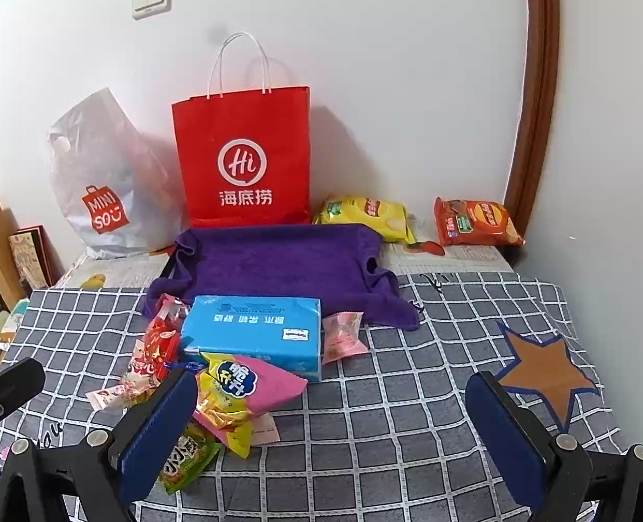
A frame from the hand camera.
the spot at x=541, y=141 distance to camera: 522 millimetres.
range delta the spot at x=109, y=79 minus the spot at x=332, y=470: 238 millimetres.
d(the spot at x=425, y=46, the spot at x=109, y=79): 639 millimetres.
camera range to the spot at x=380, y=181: 646 millimetres.
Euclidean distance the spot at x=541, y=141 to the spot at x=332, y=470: 695 millimetres.
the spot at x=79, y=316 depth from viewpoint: 398 millimetres.
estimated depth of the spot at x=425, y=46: 485 millimetres.
